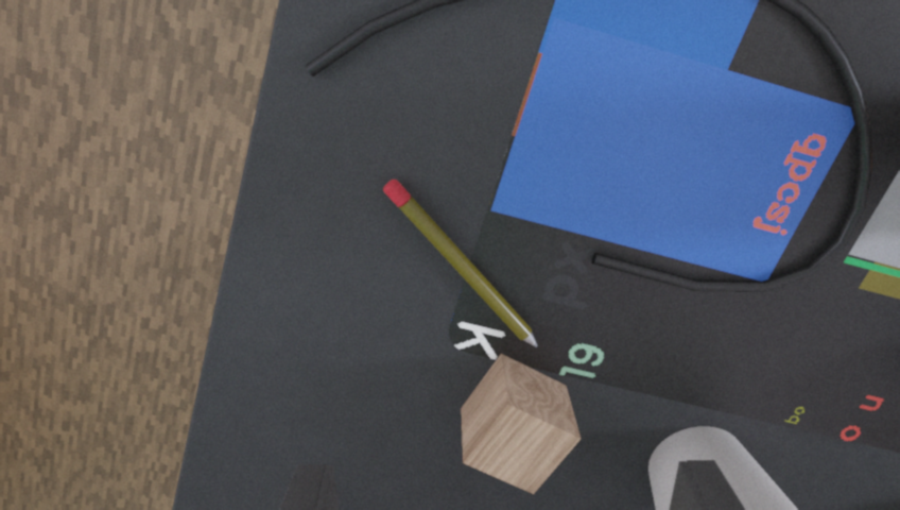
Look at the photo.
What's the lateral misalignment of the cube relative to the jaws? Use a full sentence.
For the fingers to line up with the cube, the hand should shift 2.5 centimetres to the right.
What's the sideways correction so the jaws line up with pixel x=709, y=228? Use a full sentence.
To be in line with pixel x=709, y=228, the fingertips should slide 12.5 centimetres to the right.
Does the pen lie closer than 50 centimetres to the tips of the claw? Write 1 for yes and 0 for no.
1
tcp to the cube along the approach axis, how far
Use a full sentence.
The axial distance from the jaws to the cube is 15.8 centimetres.
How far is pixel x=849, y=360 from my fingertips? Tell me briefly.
Straight-line range from the fingertips to pixel x=849, y=360: 32.3 centimetres.
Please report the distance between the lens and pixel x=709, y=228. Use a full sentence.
Pixel x=709, y=228 lies at roughly 33.0 centimetres from the camera.
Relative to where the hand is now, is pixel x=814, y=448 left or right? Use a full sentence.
To grasp pixel x=814, y=448, the jaws have to slide right.
